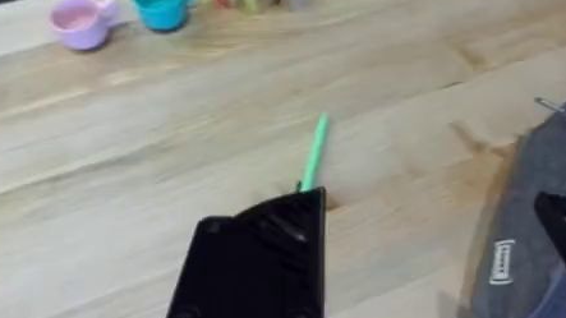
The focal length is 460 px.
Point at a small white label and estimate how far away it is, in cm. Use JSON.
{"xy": [501, 266], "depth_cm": 37.5}
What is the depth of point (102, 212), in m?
0.443
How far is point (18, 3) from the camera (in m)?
0.576
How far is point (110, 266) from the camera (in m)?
0.418
